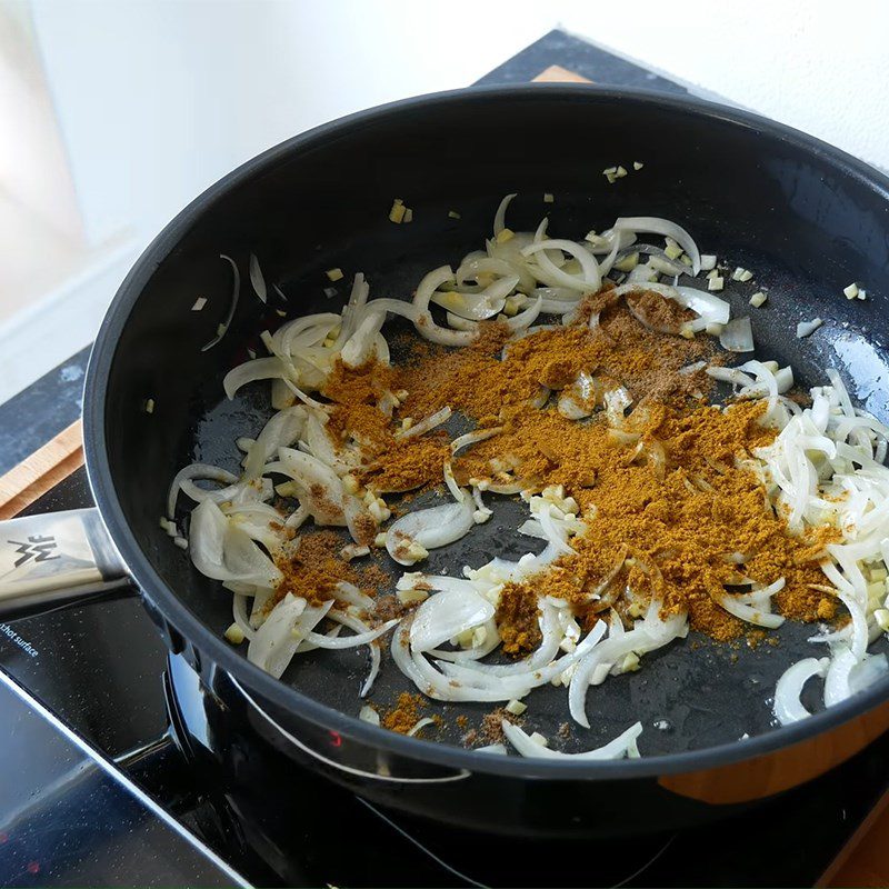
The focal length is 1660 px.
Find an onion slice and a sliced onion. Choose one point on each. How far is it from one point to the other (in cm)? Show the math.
Onion slice: pixel (795, 688), depth ≈ 51.7 cm
Sliced onion: pixel (548, 753), depth ≈ 50.0 cm
Difference in the image plane ≈ 8.0 cm
Depth difference = 51.7 - 50.0 = 1.7 cm
Distance = sqrt(difference in the image plane^2 + depth difference^2) = sqrt(8.0^2 + 1.7^2) = 8.2 cm
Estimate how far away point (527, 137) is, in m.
0.625
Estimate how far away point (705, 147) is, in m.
0.610
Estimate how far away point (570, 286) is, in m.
0.630
